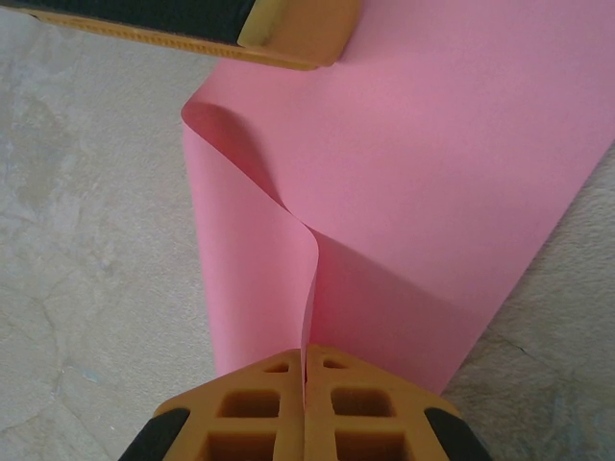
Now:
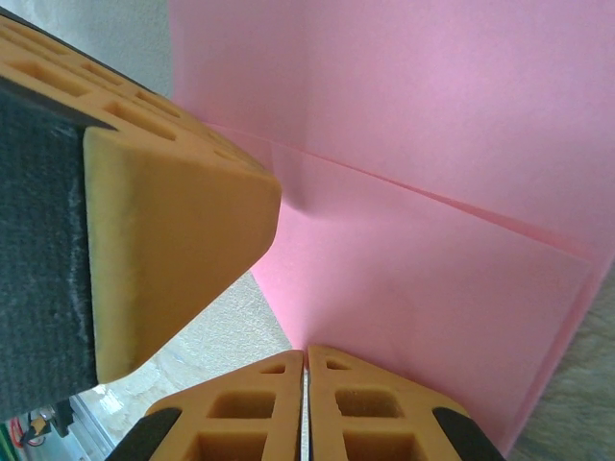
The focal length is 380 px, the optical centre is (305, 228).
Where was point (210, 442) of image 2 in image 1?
on the gripper
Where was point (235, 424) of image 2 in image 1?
on the gripper
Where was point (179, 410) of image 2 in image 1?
on the gripper
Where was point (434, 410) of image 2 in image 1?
on the gripper
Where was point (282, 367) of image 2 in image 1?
on the gripper
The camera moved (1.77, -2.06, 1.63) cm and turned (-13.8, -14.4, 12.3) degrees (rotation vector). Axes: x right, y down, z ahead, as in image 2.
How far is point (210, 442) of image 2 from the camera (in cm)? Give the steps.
Match in image 1: it moves with the camera, so can't triangulate
Depth ≈ 6.0 cm
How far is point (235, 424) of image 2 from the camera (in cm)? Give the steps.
Match in image 1: it moves with the camera, so can't triangulate
Depth ≈ 6.0 cm
